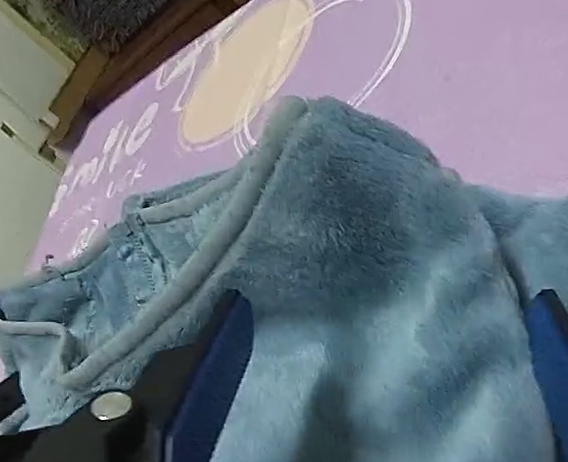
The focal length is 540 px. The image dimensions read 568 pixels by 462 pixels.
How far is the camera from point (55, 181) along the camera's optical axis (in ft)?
4.67

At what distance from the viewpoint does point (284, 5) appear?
0.45 m

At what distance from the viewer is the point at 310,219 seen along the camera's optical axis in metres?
0.15

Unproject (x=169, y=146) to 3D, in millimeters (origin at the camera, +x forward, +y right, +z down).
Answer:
(470, -103, -72)

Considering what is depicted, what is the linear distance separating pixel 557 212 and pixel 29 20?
160.9cm

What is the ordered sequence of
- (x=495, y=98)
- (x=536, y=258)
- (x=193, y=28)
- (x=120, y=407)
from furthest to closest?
(x=193, y=28)
(x=495, y=98)
(x=536, y=258)
(x=120, y=407)

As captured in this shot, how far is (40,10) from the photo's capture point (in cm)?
140.4

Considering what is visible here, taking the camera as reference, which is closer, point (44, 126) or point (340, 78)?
point (340, 78)

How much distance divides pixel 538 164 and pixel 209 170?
249 millimetres

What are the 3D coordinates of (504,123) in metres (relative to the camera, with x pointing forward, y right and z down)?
(0.212, 0.093, -0.045)

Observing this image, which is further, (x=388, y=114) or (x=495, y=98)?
(x=388, y=114)

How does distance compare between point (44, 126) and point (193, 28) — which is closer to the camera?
point (193, 28)

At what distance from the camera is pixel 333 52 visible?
1.147 feet

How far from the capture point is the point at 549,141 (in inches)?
7.46

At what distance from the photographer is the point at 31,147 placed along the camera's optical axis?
4.512 ft

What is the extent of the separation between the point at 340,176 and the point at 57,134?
4.688ft

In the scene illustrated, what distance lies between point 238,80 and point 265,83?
0.157ft

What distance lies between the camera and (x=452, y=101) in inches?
9.55

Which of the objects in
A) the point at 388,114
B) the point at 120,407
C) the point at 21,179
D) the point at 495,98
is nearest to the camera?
the point at 120,407

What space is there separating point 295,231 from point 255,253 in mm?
14

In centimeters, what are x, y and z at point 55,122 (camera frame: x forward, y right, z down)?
(138.9, -64.7, -27.9)

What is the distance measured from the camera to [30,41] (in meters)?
1.37

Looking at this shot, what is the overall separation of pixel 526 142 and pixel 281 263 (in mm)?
116
